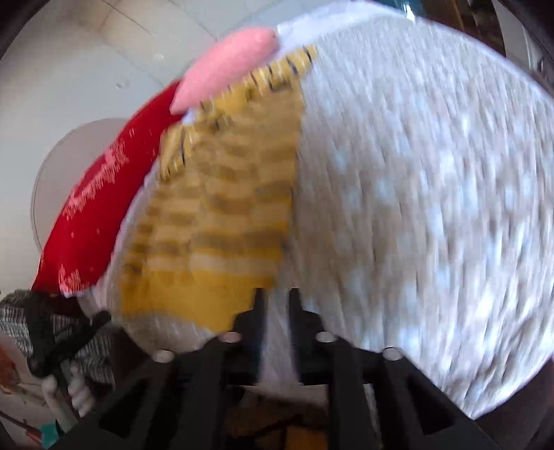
Is point <408, 335> less than 0.04 m from the camera? Write 1 for yes and 0 for no.

0

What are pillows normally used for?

Resting the head

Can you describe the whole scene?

The camera looks across a bed from close by, with its view tilted. Fabric is spread out on the bedding and pillows lie along one side. Dark gripper parts reach in from the bottom of the picture.

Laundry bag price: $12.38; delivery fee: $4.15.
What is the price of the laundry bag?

The laundry bag costs $12.38.

is point <194, 84> more distant from the lens than point <353, 175>
Write 1 for yes and 0 for no.

1

Which has the larger depth value, point <154, 87> or the point near <224, 206>?

Point <154, 87>

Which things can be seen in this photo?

A bed with a pale grey cover, a striped piece of fabric, several pillows, and a dark gripper are in view.

